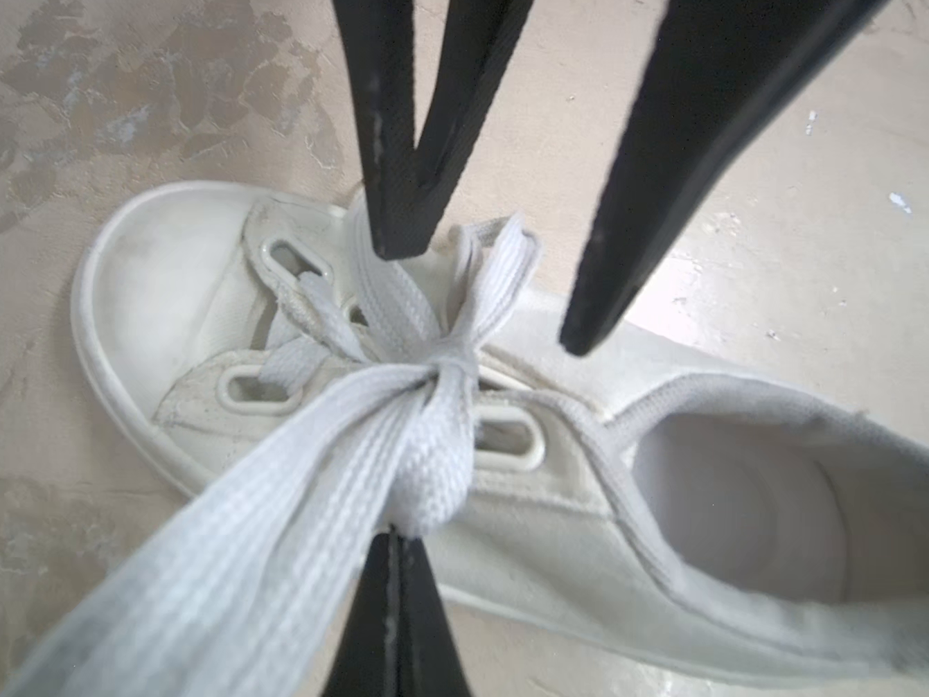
- finger alignment to the knot at (450, 372) (centimeters; count right and down as positive): [1, -3]
- depth at the knot at (450, 372) (centimeters): 10
